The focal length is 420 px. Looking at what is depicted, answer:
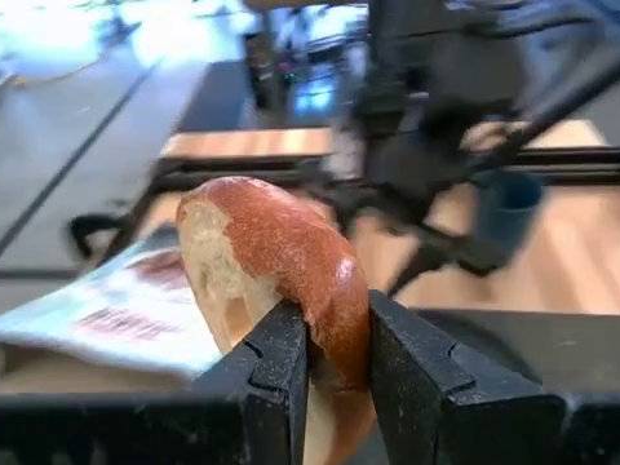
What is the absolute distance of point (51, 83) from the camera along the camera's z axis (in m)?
3.510

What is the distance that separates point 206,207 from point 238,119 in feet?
8.879

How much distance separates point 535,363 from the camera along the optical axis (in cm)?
42.2

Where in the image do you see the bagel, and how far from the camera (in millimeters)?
[274,279], 103 millimeters

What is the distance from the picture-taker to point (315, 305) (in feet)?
0.301

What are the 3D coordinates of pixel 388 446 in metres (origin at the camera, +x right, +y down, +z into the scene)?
(0.015, 0.042, 0.082)

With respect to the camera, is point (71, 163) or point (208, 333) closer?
point (208, 333)

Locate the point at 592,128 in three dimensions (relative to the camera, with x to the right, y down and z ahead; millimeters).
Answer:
(474, -175, 712)

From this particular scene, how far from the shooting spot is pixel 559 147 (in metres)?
0.662

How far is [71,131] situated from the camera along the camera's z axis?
2.827 meters

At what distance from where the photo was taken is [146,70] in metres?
3.528

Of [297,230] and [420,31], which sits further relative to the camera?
[420,31]

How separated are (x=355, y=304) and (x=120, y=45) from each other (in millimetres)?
4760

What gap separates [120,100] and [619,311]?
3388 millimetres

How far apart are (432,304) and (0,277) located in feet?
6.695

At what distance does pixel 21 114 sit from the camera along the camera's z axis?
122.61 inches

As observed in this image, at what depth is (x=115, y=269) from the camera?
0.466 m

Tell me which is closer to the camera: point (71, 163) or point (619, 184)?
point (619, 184)
